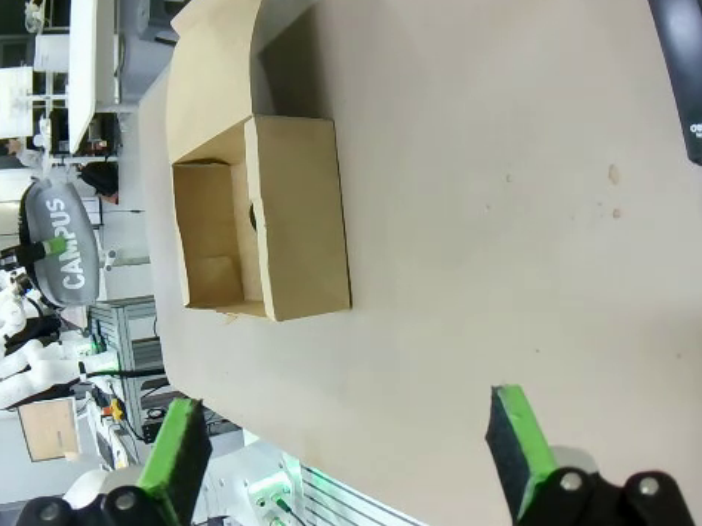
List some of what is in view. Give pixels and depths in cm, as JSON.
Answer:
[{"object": "pouch", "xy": [73, 276], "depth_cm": 78.6}]

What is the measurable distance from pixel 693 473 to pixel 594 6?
0.917 feet

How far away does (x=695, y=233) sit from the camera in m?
0.24

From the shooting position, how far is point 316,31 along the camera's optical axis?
49.8 cm

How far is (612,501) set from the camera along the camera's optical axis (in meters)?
0.09

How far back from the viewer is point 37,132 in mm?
4073

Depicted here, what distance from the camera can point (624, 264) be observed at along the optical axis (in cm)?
28.2

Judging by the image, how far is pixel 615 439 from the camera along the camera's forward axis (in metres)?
0.29

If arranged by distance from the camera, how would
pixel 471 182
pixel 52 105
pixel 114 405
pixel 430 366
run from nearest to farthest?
1. pixel 471 182
2. pixel 430 366
3. pixel 114 405
4. pixel 52 105

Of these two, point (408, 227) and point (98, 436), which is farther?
point (98, 436)

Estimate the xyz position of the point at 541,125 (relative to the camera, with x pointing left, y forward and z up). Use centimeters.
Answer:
(-12.1, 31.6, 8.6)

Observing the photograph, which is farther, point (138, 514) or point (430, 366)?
point (430, 366)

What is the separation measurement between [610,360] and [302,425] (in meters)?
0.40

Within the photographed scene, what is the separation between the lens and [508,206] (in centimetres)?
34.5

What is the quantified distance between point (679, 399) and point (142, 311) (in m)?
2.54

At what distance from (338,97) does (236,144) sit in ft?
0.53

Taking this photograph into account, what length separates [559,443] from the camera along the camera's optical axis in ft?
1.08

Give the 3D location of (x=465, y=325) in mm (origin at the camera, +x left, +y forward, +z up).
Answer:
(-86, 389, -46)
